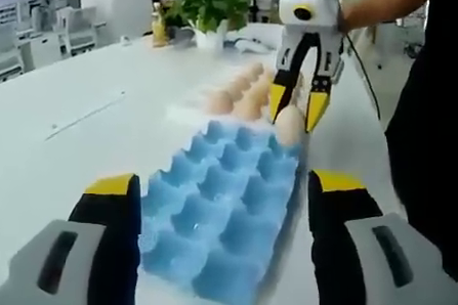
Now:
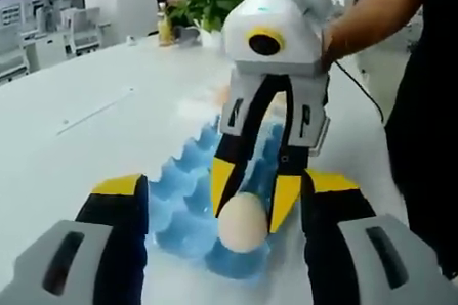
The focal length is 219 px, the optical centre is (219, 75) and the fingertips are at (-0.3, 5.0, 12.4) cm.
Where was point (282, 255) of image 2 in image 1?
[275, 276]
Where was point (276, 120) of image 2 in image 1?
[270, 129]
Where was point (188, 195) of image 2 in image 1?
[175, 214]
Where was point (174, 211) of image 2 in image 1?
[161, 230]
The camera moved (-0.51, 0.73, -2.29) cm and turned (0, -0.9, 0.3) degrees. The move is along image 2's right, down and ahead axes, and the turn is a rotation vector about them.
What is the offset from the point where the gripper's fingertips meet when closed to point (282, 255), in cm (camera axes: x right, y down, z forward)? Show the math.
In image 1: (275, 276)
Lens distortion: too large to triangulate
Depth by eye ~ 14.7 cm
Right of the camera ~ 5.9 cm
Down from the camera ~ 17.0 cm
From the fingertips = (right, down, depth) - fingertips = (5.9, 17.0, 14.7) - (-0.3, 5.0, 12.4) = (6.2, 12.0, 2.3) cm
Would closing now pinch that exact spot? no
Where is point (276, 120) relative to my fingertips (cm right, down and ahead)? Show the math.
In image 1: (270, 129)
Lens distortion: small
Without the rotation = (270, 129) rotated by (0, 0.9, -0.3) degrees = (274, 129)
Parallax in y = 129 - 120 = 9 px, too small to triangulate
Depth by eye ~ 33.8 cm
Right of the camera ~ 9.0 cm
Down from the camera ~ 7.2 cm
From the fingertips = (right, down, depth) - fingertips = (9.0, 7.2, 33.8) - (-0.3, 5.0, 12.4) = (9.3, 2.2, 21.4) cm
Would closing now pinch that exact spot? no
